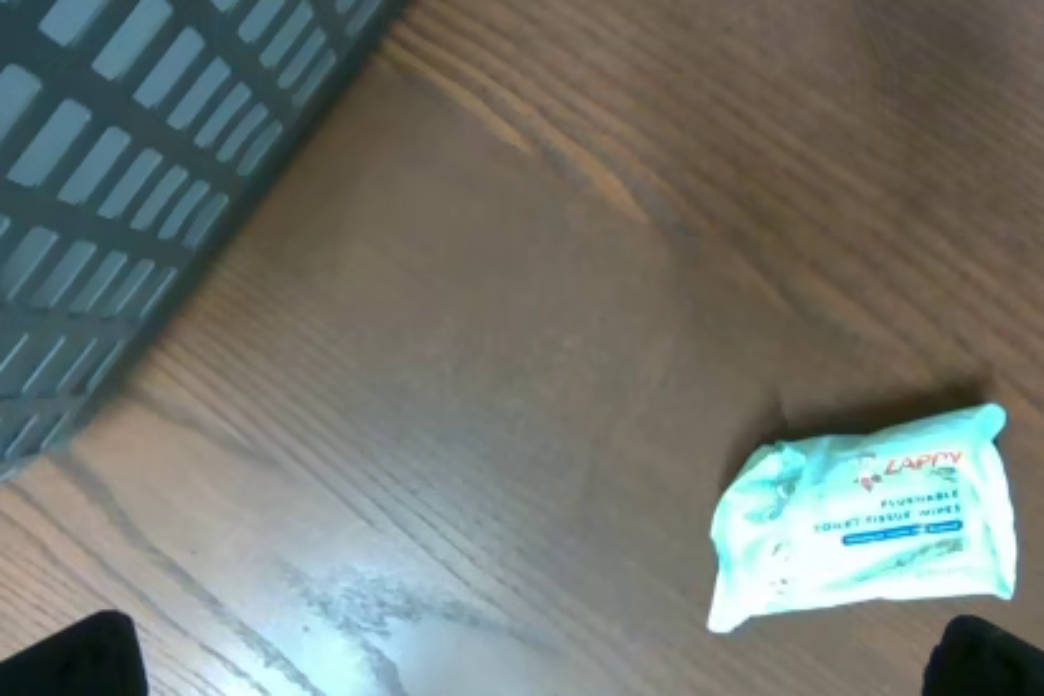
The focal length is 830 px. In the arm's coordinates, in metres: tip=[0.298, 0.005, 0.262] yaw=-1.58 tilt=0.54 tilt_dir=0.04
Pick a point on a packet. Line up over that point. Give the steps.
Packet: pixel (859, 516)
Going straight down, the gripper lands at: (543, 498)
Offset right in the image ≈ 0.130 m
Offset up in the image ≈ -0.004 m
Image right, in the arm's axes = (cos(yaw), sin(yaw)) = (cos(-1.58), sin(-1.58)) = (-0.009, -1.000)
Image up, in the arm's axes = (-sin(yaw), cos(yaw)) = (1.000, -0.009)
Move = offset right × image right + offset up × image up = 0.130 × (-0.009, -1.000) + (-0.004) × (1.000, -0.009) = (-0.005, -0.130) m
Target = tip + move = (0.298, 0.005) + (-0.005, -0.130) = (0.293, -0.125) m
Length of the move = √((-0.005)² + (-0.130)²) = 0.130 m
Lined up before the move (within 0.02 m)? 0.130 ≥ 0.02, so no
